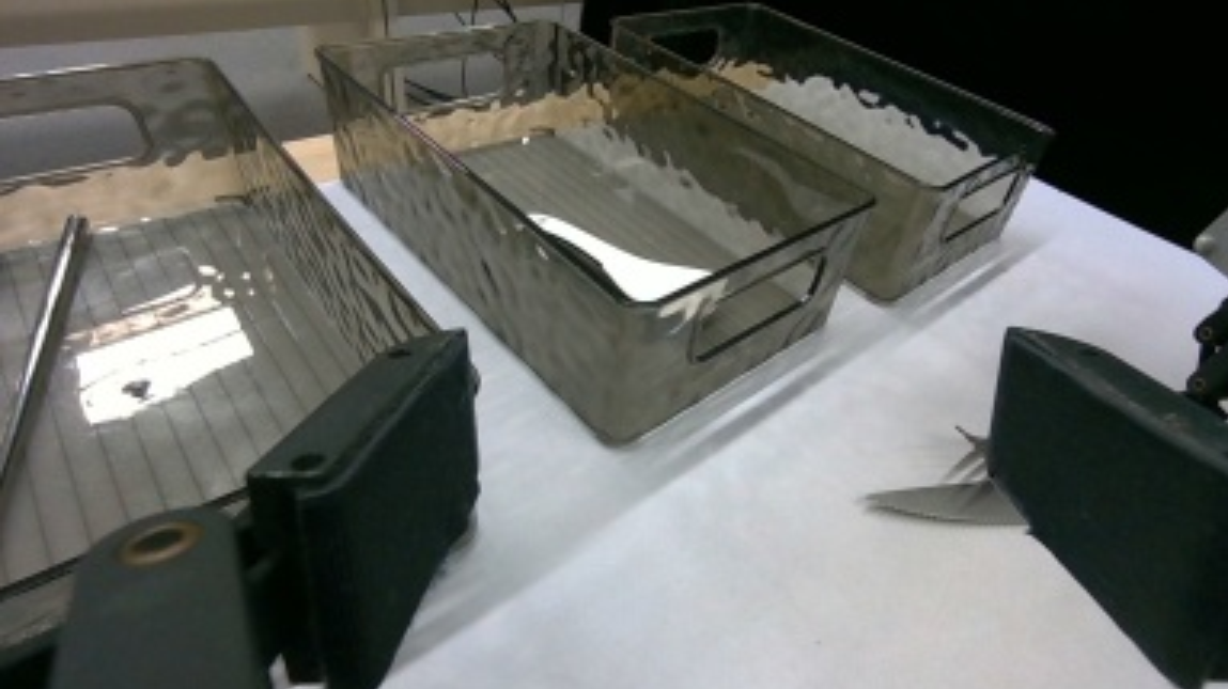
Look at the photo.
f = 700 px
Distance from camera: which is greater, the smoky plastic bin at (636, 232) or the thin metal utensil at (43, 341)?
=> The more distant is the smoky plastic bin.
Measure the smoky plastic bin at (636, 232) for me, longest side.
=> around 0.268 m
